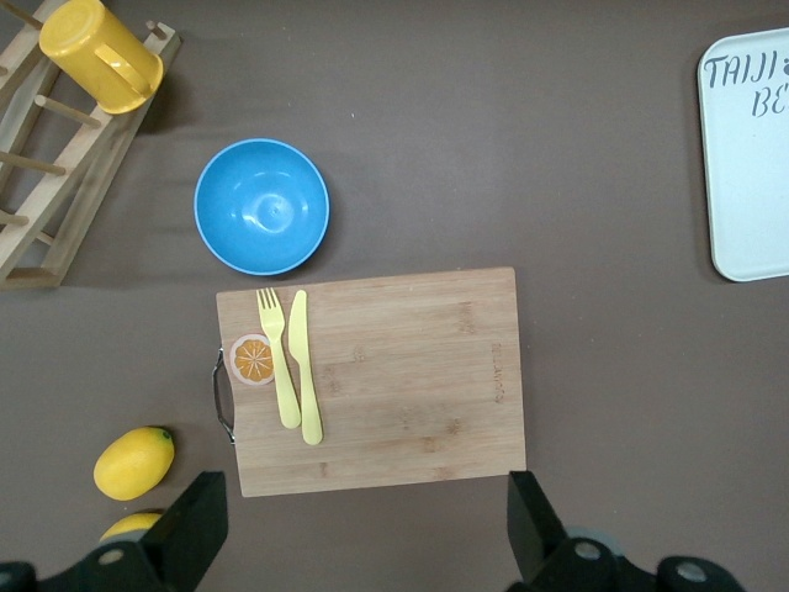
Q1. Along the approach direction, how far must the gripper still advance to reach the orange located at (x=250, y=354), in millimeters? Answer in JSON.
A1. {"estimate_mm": 360}

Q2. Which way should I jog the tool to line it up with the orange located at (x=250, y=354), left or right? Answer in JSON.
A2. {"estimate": "left"}

